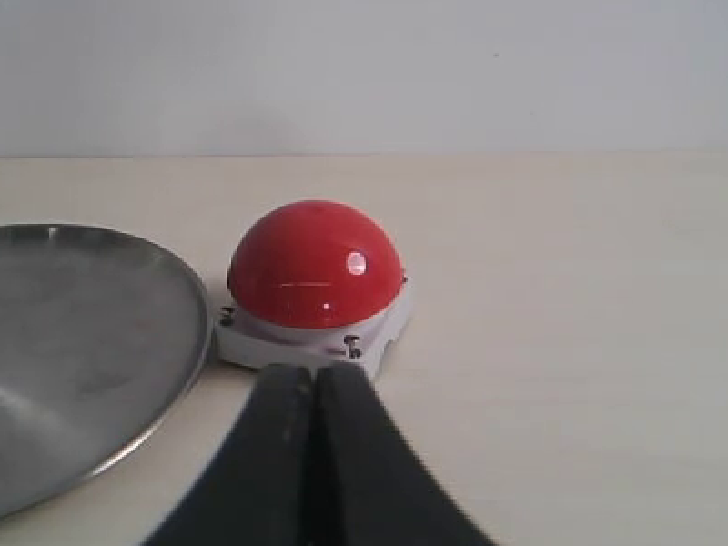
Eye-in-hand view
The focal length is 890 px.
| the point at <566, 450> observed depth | 16.9 in |
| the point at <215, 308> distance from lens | 20.9 in |
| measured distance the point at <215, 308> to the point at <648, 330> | 9.6 in |
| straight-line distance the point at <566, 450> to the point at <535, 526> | 2.0 in |
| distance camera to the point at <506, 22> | 25.9 in |
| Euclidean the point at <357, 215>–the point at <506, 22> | 10.1 in |
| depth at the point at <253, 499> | 3.4 in |
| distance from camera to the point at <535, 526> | 15.3 in |
